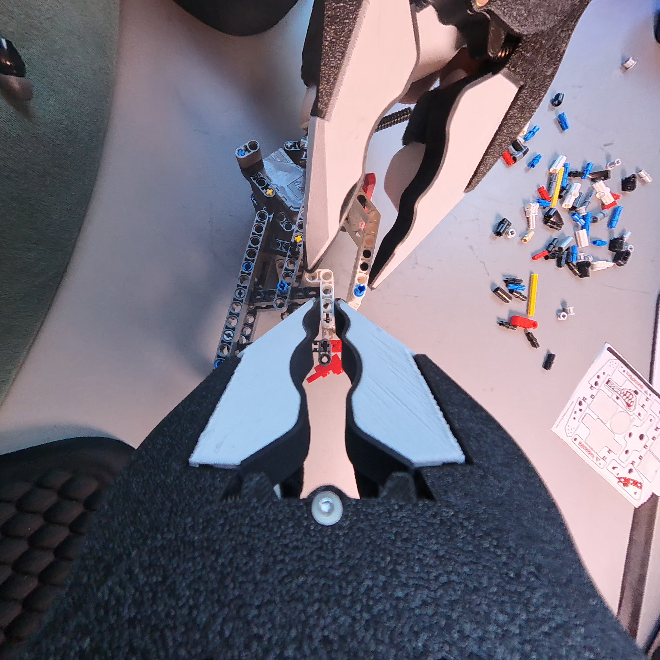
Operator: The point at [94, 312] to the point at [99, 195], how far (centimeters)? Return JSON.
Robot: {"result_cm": 8.3}
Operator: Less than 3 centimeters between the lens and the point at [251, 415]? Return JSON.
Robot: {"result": false}
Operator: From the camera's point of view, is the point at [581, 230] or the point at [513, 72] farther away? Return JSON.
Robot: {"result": "point at [581, 230]"}
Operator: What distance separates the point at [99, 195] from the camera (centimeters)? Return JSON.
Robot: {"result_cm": 19.6}
